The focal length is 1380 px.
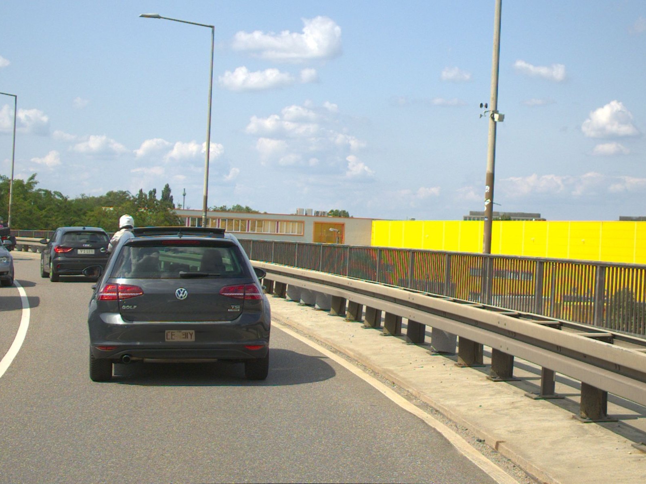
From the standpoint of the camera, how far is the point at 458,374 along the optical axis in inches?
524

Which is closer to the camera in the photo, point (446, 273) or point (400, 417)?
point (400, 417)

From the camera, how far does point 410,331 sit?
699 inches

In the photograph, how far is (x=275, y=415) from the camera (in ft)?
36.3

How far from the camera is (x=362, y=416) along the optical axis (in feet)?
35.9

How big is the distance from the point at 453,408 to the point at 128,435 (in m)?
2.68

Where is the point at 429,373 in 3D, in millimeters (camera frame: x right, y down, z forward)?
(1029, 1265, 13405)

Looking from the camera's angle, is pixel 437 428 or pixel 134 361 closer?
pixel 437 428

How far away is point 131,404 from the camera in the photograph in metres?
11.6

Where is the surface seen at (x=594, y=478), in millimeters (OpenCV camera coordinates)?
(1547, 1340, 7905)

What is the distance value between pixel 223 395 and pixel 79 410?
1542 millimetres

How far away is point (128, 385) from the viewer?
12.9 meters

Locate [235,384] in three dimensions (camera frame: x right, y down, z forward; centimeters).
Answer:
(-82, 133, 1300)

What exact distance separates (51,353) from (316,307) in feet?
25.7

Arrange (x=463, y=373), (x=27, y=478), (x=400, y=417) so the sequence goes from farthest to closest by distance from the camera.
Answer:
(x=463, y=373) → (x=400, y=417) → (x=27, y=478)

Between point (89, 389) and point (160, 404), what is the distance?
1197mm

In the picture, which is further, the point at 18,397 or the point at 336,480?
the point at 18,397

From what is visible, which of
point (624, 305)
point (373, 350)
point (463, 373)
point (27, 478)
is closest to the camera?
point (27, 478)

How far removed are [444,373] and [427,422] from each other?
9.62ft

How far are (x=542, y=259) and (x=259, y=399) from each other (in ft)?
31.7

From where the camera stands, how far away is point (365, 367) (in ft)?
48.1

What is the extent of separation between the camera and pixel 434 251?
88.8ft

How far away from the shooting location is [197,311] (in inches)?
480
